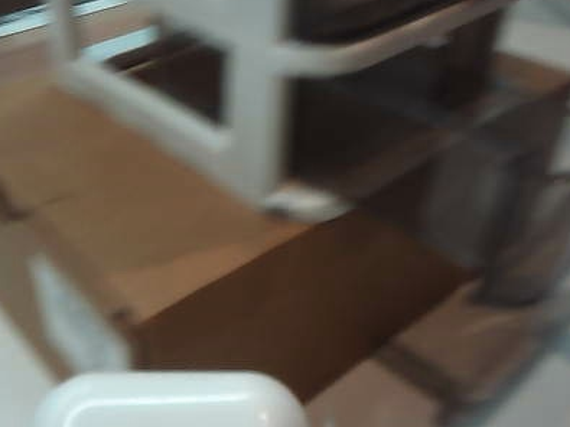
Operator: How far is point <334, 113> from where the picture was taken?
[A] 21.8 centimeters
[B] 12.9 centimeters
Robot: A
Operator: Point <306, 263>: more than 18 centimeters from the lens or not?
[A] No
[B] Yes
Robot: B
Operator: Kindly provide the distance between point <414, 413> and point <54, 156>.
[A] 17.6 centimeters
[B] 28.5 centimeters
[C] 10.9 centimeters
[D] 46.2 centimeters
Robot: A
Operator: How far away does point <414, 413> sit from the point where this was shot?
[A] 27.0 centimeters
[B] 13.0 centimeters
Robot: A
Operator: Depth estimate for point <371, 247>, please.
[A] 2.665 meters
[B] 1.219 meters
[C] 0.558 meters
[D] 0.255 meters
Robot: D
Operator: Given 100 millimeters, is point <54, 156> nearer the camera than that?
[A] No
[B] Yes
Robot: A
